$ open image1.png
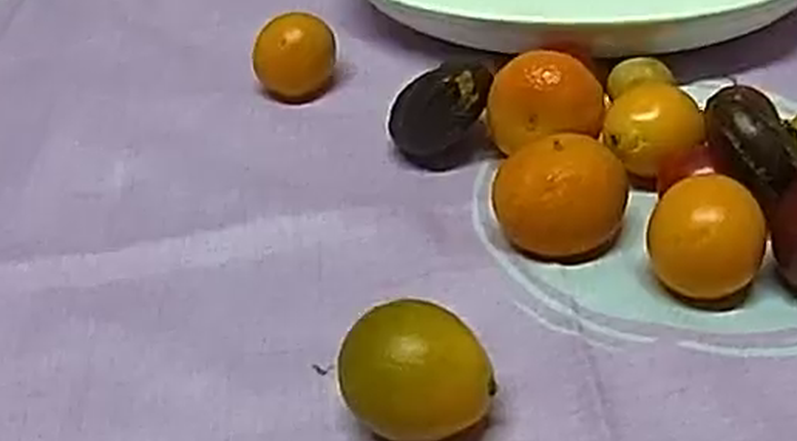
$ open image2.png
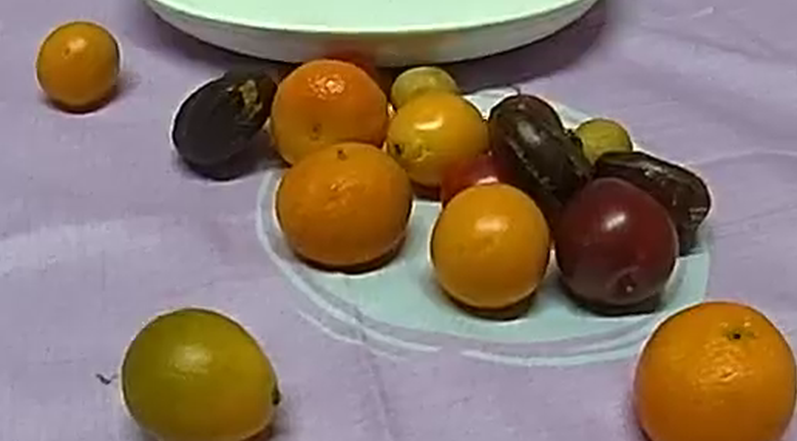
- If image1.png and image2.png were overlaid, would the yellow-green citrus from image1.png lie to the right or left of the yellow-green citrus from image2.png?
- Right.
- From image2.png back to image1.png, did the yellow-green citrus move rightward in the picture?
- Yes.
